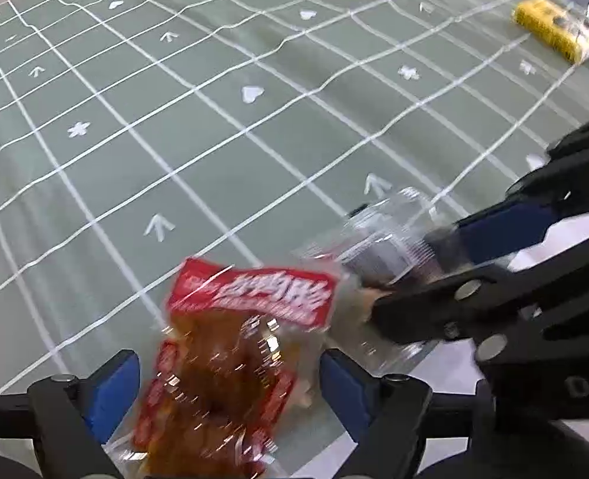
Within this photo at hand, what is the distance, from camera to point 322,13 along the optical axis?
12.18 inches

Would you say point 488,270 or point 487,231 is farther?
point 487,231

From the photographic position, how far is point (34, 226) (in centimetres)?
19.8

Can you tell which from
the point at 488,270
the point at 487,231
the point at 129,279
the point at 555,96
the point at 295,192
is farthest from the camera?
the point at 555,96

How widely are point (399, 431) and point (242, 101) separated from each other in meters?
0.215

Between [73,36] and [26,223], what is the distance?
19.9 cm

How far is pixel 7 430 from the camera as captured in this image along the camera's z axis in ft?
0.239

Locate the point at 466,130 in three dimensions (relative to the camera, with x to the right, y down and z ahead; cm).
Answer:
(10.3, -6.4, 24.1)

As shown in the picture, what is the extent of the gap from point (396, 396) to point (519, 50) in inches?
12.75

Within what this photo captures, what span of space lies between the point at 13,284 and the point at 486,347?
0.653 ft

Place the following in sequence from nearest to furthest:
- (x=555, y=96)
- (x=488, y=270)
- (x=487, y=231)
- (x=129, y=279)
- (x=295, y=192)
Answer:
(x=488, y=270) < (x=487, y=231) < (x=129, y=279) < (x=295, y=192) < (x=555, y=96)

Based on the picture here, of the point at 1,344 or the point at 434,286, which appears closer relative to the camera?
the point at 434,286

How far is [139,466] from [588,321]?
143 mm

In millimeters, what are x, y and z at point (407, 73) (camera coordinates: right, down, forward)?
(76, -107, 268)

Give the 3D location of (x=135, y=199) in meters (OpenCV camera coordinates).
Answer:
(-0.079, -0.020, 0.208)

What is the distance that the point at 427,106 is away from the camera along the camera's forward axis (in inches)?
9.87

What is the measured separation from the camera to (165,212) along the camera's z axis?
8.04 inches

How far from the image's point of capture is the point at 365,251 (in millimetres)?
143

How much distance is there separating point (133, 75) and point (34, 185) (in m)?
0.105

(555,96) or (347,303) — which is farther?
(555,96)

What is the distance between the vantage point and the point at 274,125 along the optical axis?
23.8 cm

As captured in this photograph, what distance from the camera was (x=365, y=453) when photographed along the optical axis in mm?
70

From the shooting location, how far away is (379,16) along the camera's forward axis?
31.0 cm
